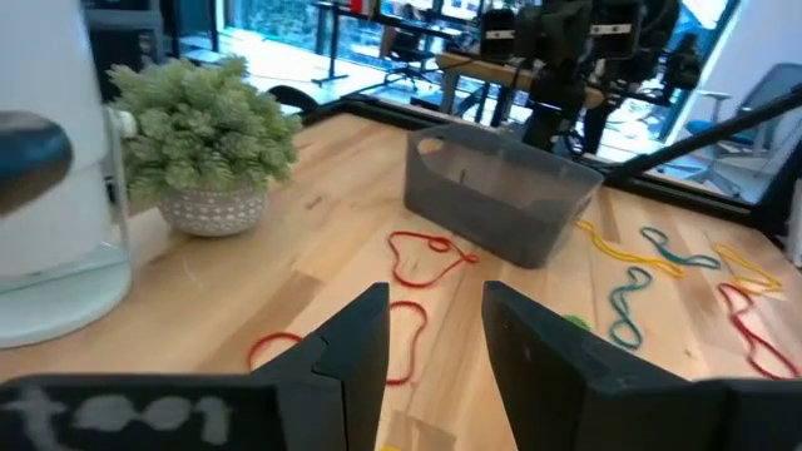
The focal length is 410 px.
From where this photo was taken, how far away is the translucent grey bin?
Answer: Approx. 15.3 inches
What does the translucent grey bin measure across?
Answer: Approx. 7.3 inches
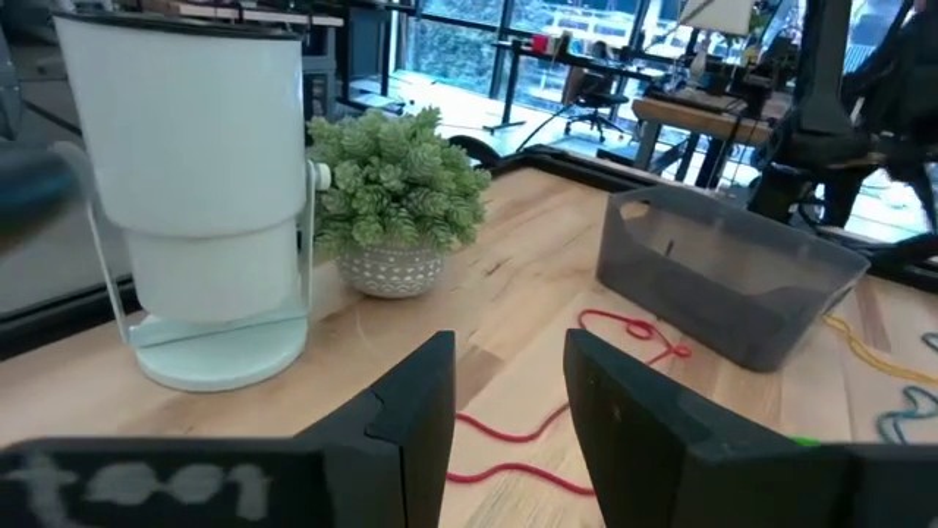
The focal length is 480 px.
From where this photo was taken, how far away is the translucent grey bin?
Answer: Approx. 14.5 inches
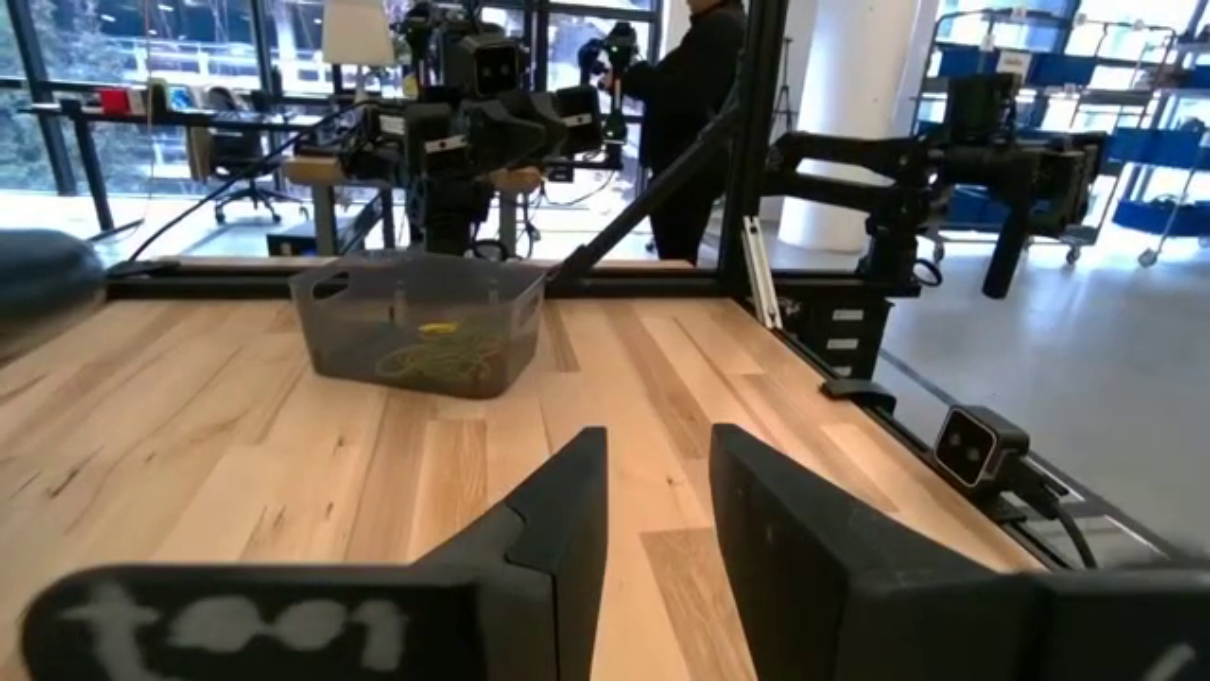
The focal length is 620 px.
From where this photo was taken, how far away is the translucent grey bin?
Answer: Approx. 19.0 inches
